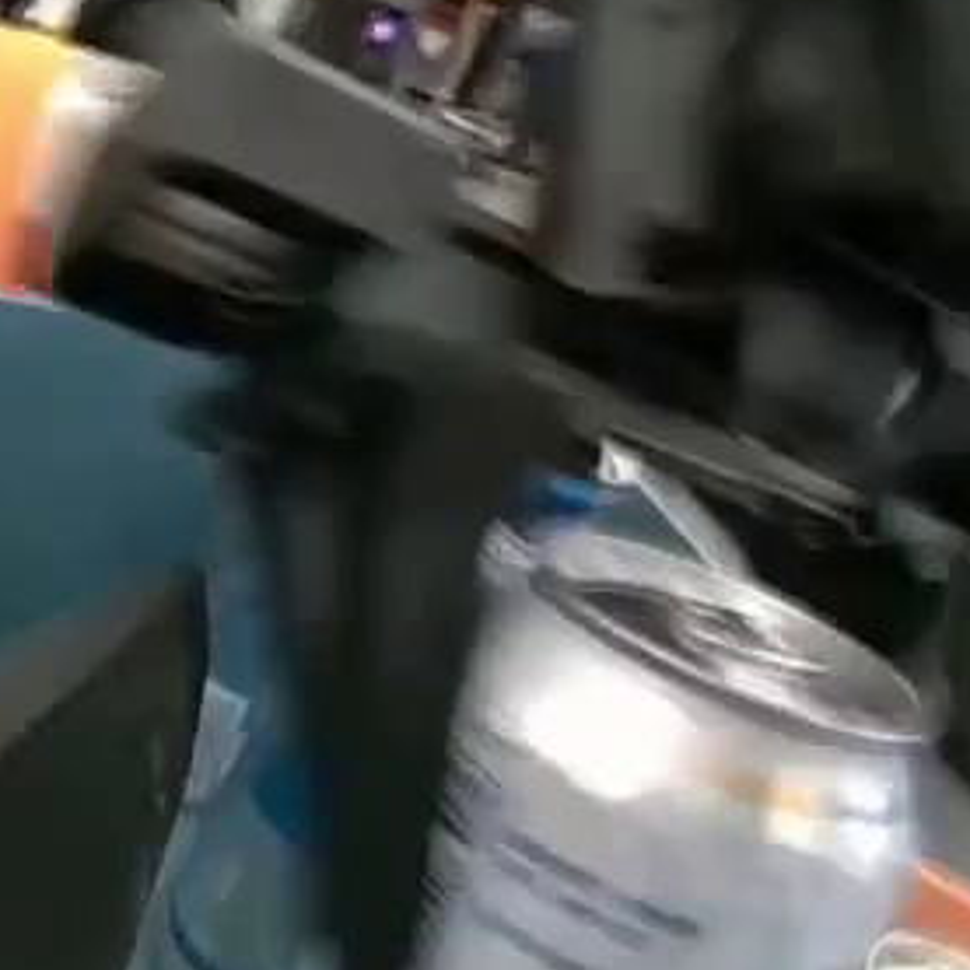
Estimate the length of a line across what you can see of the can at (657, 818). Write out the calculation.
Physical span: about 5.4 cm
Edges: (456, 777), (916, 872)
Span in the image = sqrt((916 - 456)^2 + (872 - 777)^2) = 470 px
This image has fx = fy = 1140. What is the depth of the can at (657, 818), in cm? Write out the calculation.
Distance from the camera = focal length * physical span / span in the image = 1140 * 5.4 / 470 = 13.1 cm
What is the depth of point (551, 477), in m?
0.133
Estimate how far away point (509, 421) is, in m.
0.129
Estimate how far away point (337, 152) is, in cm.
12.3
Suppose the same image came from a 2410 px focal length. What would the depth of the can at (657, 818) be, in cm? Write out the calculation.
Distance from the camera = focal length * physical span / span in the image = 2410 * 5.4 / 470 = 27.7 cm
